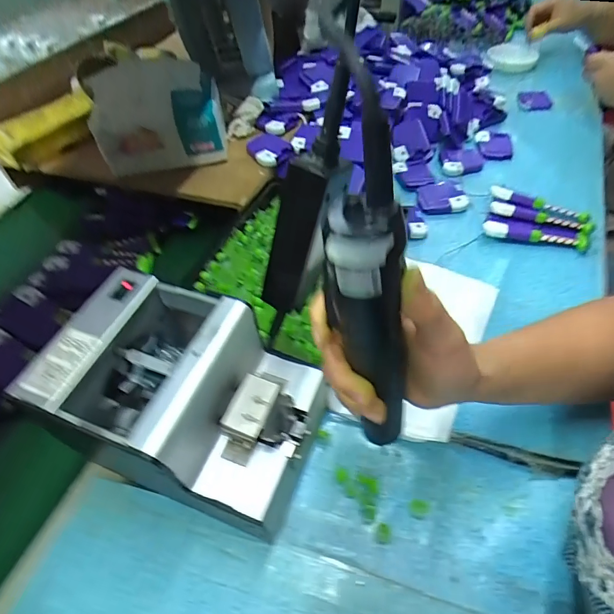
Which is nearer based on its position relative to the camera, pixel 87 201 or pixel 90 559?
pixel 90 559

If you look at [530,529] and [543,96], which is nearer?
[530,529]

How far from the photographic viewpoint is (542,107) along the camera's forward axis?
0.820 metres

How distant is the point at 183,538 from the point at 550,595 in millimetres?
285

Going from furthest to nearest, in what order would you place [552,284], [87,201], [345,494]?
[87,201] → [552,284] → [345,494]

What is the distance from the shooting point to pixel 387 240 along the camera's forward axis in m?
0.179

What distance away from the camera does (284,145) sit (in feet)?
1.928

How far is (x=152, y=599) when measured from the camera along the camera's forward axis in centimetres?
32.3

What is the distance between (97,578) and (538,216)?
0.613 m

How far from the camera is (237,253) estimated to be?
0.493 metres

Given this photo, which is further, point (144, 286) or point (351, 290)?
point (144, 286)

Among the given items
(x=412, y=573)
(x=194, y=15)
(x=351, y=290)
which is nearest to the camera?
(x=351, y=290)

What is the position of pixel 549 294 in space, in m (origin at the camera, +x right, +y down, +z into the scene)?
(0.284, -0.014, 0.488)

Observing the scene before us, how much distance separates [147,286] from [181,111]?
305mm

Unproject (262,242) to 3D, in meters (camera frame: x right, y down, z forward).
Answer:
(-0.054, -0.079, 0.511)

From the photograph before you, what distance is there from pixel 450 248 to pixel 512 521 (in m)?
0.316

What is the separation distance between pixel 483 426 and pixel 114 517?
0.338m

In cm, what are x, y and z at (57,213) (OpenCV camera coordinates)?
(-44.9, -16.9, 75.2)

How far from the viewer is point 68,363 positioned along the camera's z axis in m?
0.287

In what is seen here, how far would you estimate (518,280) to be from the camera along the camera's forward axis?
0.502m

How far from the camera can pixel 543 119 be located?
0.799m

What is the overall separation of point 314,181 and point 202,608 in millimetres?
324

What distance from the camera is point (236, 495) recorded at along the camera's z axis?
0.333 meters
